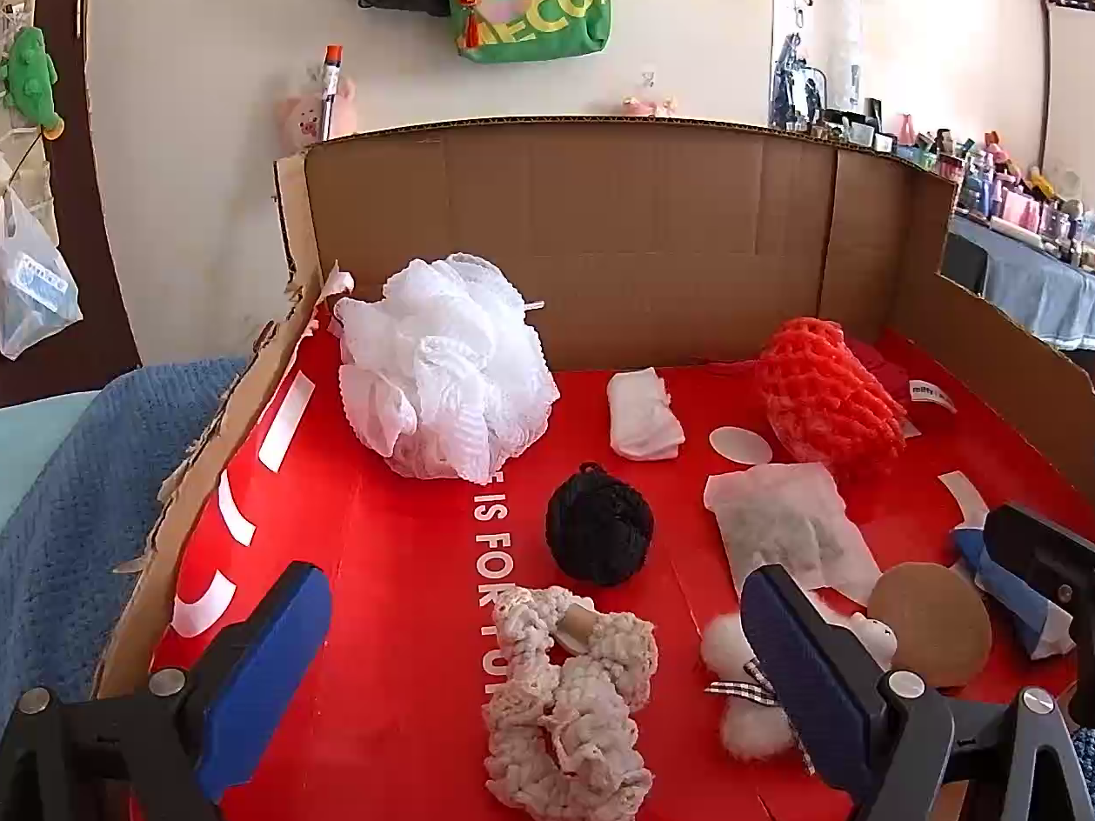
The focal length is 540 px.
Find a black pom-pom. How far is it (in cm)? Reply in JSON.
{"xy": [598, 523], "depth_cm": 16.4}
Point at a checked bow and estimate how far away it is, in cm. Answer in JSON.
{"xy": [746, 700], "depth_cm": 12.1}
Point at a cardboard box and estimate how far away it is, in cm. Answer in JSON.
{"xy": [624, 212], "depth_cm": 25.1}
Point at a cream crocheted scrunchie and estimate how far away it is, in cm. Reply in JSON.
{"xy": [570, 721], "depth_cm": 10.4}
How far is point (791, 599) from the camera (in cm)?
8.9
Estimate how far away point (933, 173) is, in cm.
22.9
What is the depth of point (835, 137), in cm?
106.6
